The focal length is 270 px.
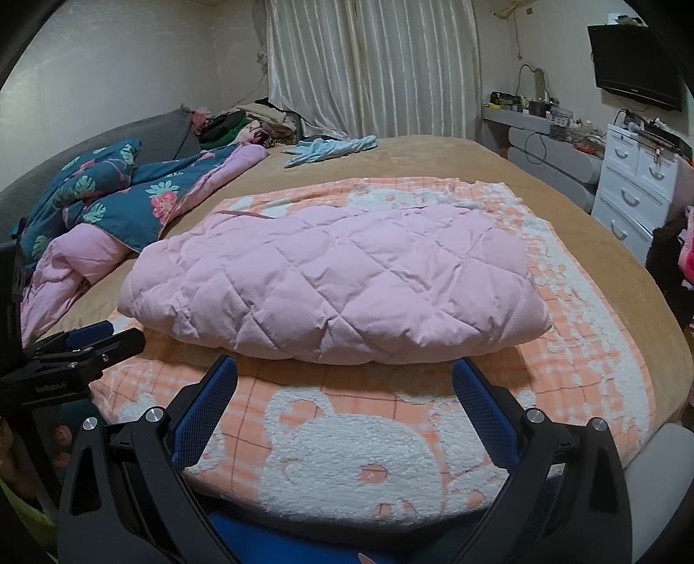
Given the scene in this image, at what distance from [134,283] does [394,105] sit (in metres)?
2.82

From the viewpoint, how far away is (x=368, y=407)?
0.827ft

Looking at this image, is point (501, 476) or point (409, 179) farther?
point (409, 179)

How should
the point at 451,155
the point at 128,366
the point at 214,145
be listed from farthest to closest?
1. the point at 214,145
2. the point at 451,155
3. the point at 128,366

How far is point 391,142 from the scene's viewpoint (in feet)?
4.74

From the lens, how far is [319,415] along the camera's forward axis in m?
0.25

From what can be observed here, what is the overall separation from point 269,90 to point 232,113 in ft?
2.13

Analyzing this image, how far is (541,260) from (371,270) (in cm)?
34.9

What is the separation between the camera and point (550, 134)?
4.628 ft

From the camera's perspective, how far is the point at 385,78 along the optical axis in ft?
6.83

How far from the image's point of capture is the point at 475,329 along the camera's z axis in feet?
0.71

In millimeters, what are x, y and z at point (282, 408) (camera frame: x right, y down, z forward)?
(-69, 134, 263)

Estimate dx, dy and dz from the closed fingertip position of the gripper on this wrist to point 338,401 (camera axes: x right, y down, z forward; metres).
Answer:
(-0.009, 0.086, 0.132)

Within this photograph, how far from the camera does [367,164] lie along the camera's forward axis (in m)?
1.02

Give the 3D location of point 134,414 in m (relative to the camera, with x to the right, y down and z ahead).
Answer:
(-0.301, 0.185, 0.256)

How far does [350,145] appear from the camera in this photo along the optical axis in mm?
1218

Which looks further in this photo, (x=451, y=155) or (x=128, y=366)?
(x=451, y=155)

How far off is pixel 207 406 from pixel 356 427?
0.19 meters

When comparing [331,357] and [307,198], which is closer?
[331,357]

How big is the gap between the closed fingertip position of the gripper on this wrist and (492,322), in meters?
0.15

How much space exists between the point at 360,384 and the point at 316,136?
8.829 ft

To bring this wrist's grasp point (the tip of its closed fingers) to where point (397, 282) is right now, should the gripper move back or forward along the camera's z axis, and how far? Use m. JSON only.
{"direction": "forward", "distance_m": 0.142}

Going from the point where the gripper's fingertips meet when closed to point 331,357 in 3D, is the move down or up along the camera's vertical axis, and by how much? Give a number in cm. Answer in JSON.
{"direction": "down", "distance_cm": 3.5}

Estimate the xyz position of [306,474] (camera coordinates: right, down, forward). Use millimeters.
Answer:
(-39, 189, 214)

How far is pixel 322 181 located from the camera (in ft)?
2.91

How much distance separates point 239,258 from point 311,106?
2751 millimetres

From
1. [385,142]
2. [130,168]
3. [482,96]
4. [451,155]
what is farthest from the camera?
[482,96]
